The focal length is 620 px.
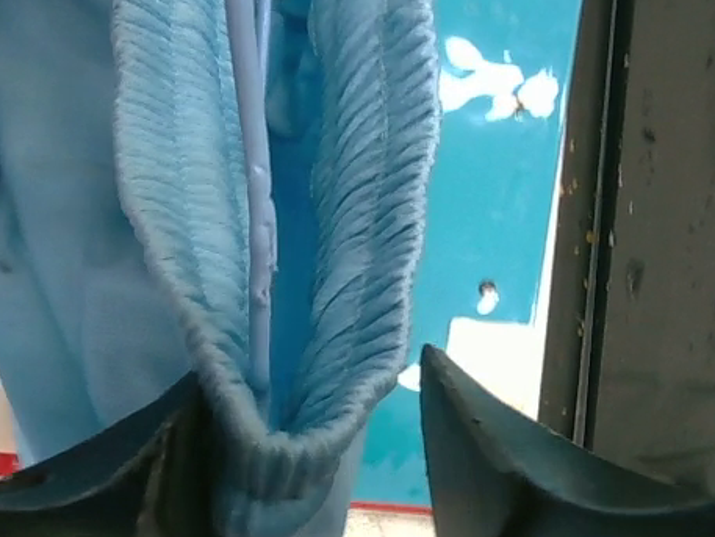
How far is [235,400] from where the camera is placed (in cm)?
11.1

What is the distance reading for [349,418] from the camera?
11.5cm

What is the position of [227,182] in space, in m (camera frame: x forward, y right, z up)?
(0.139, -0.030, 0.020)

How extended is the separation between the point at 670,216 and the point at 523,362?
11.3 centimetres

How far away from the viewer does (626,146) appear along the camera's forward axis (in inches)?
12.76

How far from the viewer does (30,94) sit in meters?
0.218

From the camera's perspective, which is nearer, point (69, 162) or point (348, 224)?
point (348, 224)

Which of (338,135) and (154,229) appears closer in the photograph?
(154,229)

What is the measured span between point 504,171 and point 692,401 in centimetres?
16.4

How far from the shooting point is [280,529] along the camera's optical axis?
111 mm

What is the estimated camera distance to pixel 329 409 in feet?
0.394

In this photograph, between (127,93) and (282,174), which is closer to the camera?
(127,93)

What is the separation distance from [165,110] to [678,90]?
28.6 cm

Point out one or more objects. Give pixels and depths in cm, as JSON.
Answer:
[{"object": "ribbed waistband", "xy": [365, 191], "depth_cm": 14.2}]

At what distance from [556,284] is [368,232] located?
22.6 cm

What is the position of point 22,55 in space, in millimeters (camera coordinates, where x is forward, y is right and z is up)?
(220, -122, 78)

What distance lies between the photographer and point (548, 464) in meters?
0.080

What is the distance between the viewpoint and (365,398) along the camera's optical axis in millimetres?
119
